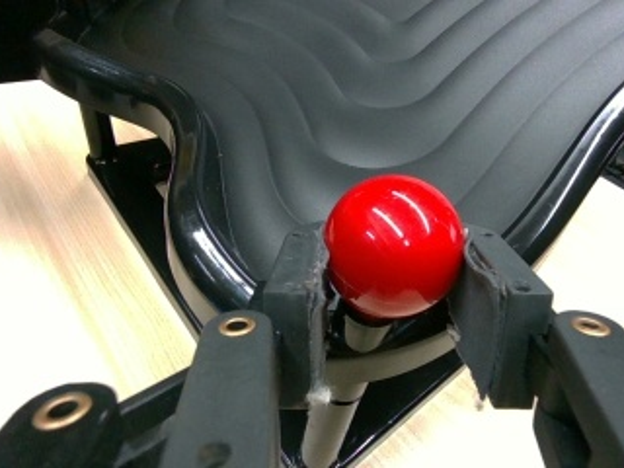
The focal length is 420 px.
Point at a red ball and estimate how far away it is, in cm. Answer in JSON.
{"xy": [394, 234], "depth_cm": 8.5}
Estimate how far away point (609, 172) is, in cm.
182.3
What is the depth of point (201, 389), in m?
0.056
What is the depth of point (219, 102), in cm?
18.3
